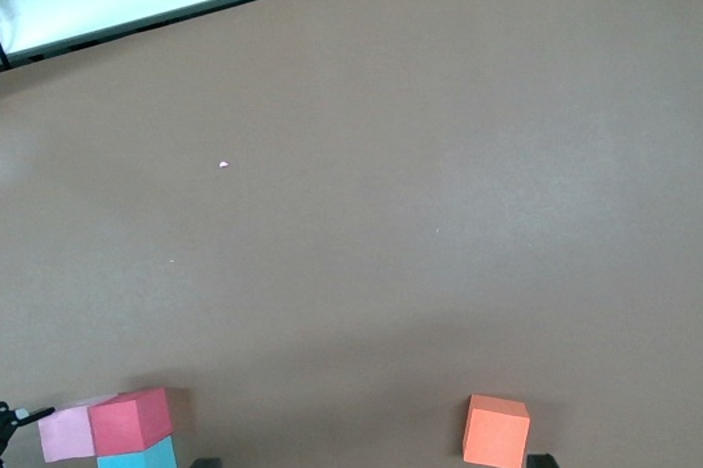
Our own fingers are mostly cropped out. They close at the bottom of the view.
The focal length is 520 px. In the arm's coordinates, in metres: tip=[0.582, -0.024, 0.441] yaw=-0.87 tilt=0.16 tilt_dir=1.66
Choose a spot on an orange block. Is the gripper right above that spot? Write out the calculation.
Orange block: at (497, 422)
Where the gripper would land: (447, 315)
Error right in the image ≈ 0.056 m
Error up in the image ≈ -0.107 m
Image right, in the arm's axes = (cos(yaw), sin(yaw)) = (cos(-0.87), sin(-0.87)) = (0.645, -0.764)
Image up, in the arm's axes = (-sin(yaw), cos(yaw)) = (0.764, 0.645)
Move = error right × image right + error up × image up = 0.056 × (0.645, -0.764) + (-0.107) × (0.764, 0.645) = (-0.046, -0.112) m
Target = tip + move = (0.582, -0.024) + (-0.046, -0.112) = (0.536, -0.136) m
Length of the move = √((-0.046)² + (-0.112)²) = 0.121 m
Lined up (within 0.02 m)? 0.121 ≥ 0.02, so no
